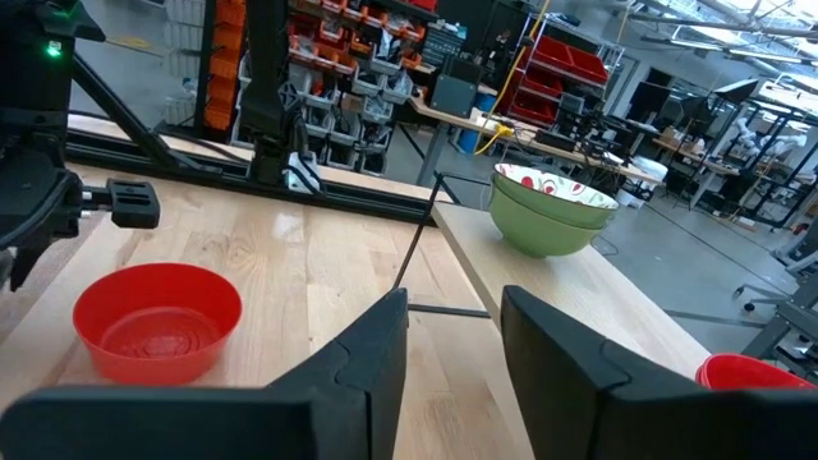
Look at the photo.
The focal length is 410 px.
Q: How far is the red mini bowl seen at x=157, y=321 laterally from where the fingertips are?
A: 24.4 centimetres left.
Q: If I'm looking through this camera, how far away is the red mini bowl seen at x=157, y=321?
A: 37.3 centimetres.
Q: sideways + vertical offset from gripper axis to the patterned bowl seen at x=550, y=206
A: 10.1 centimetres right, 4.2 centimetres down.
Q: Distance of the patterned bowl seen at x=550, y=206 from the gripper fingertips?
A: 24.9 centimetres.
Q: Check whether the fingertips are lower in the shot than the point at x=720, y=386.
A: No.
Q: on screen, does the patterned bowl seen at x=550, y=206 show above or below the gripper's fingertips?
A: Above.
